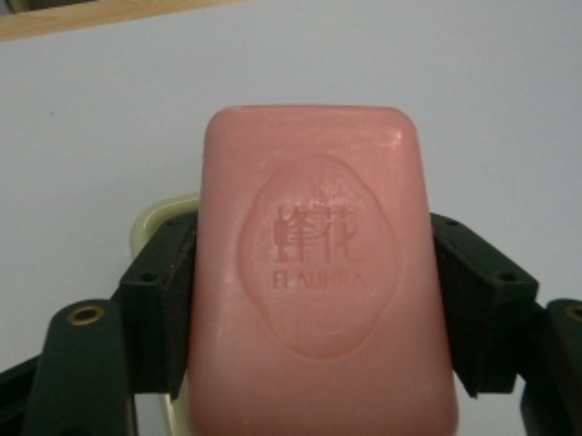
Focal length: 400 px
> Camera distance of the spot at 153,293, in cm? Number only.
6.2
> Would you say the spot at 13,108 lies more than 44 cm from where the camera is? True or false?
false
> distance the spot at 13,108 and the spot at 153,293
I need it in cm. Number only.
25.5
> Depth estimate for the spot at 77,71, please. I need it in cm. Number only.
26.7
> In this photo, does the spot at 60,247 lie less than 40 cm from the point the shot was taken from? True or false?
true
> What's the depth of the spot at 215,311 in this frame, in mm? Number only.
67
